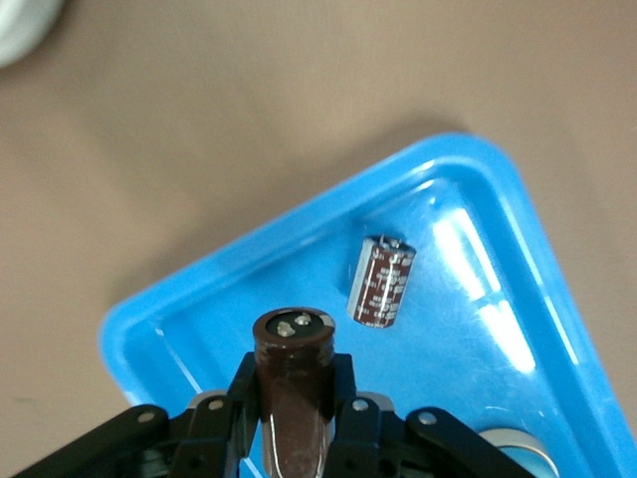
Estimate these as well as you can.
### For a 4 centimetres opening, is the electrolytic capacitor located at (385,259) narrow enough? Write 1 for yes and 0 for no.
1

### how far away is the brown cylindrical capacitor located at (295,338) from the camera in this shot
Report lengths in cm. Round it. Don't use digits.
thirteen centimetres

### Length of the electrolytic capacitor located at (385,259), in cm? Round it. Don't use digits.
five centimetres

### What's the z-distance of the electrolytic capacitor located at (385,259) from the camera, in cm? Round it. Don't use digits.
twenty centimetres

